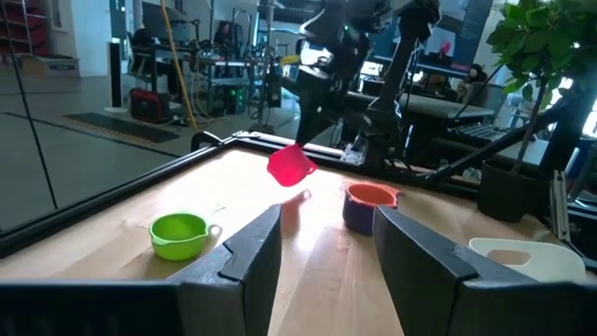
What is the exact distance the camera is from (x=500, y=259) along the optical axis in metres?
0.355

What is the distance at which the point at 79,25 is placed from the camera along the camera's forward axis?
459.6cm

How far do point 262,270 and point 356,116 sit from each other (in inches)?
17.99

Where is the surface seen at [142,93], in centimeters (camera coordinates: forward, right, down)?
(368.8, -195.1, -94.9)

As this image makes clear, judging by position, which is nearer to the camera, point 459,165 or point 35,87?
point 459,165

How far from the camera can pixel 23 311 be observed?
36 mm

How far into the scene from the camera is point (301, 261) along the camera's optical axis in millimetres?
389

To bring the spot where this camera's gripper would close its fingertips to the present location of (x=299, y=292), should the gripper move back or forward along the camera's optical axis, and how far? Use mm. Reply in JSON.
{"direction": "forward", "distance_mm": 227}

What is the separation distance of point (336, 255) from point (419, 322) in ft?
1.144

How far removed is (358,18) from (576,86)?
0.471 metres

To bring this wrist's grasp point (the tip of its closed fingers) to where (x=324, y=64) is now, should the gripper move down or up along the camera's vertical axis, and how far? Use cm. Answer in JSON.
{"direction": "up", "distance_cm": 19.5}

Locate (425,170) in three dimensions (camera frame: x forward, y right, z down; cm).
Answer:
(77.9, 32.2, -0.2)

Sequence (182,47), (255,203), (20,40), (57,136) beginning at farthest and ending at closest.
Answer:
(20,40)
(182,47)
(57,136)
(255,203)

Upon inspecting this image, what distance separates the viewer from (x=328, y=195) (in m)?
0.597

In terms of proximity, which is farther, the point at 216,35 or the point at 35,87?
the point at 35,87

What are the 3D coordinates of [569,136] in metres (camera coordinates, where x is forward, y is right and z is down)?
(0.618, 0.555, -0.071)

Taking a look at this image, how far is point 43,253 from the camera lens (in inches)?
13.19

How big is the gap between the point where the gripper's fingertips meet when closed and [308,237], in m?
0.344

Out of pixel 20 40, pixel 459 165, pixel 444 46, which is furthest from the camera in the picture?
pixel 20 40

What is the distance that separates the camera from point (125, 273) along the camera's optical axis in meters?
0.326

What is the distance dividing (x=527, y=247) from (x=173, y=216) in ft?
1.429

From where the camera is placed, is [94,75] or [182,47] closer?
[182,47]

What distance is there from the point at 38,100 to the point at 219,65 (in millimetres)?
2491

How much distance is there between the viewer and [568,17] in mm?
471

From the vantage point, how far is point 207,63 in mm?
3710

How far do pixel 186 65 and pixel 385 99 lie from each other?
12.197 feet

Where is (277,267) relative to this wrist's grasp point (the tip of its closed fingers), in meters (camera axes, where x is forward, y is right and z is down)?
(-0.014, -0.018, 0.011)
